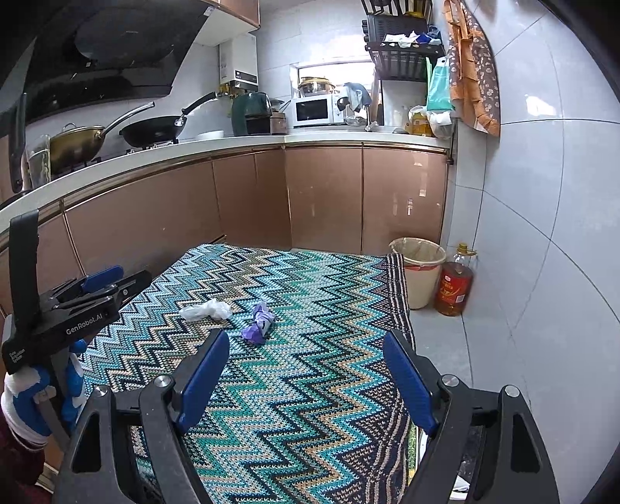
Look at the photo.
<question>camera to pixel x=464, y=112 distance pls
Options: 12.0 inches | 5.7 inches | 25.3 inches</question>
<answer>25.3 inches</answer>
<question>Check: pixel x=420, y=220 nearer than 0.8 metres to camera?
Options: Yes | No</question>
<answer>No</answer>
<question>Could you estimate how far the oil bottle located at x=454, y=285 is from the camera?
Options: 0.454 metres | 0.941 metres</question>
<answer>0.941 metres</answer>
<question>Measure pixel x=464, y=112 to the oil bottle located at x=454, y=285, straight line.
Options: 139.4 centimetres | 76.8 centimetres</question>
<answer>76.8 centimetres</answer>
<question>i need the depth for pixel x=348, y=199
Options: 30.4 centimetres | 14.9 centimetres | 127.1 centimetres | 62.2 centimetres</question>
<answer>127.1 centimetres</answer>
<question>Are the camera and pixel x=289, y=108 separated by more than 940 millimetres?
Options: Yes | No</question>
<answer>Yes</answer>
